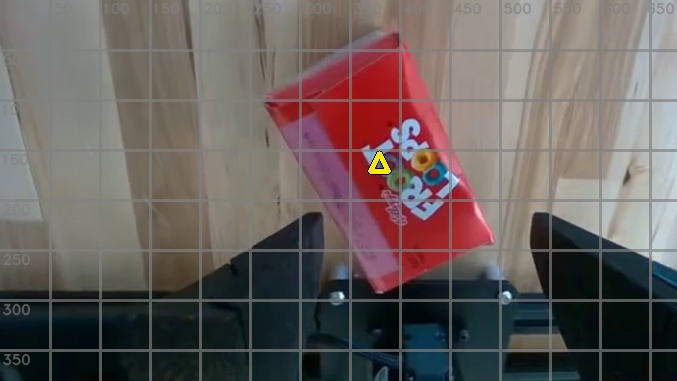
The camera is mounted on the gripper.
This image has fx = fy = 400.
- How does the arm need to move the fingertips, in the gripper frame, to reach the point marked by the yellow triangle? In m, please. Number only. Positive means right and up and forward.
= -0.015, 0.017, 0.008
